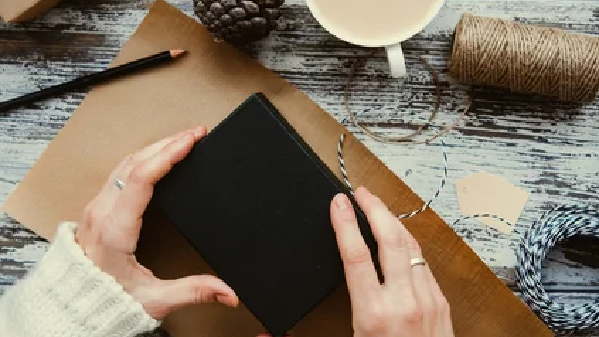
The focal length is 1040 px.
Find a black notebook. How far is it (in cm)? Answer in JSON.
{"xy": [259, 213], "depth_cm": 68.7}
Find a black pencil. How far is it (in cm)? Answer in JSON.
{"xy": [80, 84], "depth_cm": 74.3}
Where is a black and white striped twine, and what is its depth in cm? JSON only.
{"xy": [538, 251], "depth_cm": 72.4}
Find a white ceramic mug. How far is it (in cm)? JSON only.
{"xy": [411, 23], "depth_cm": 70.4}
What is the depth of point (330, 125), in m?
0.738
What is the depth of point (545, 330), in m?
0.725
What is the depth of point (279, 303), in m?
0.691
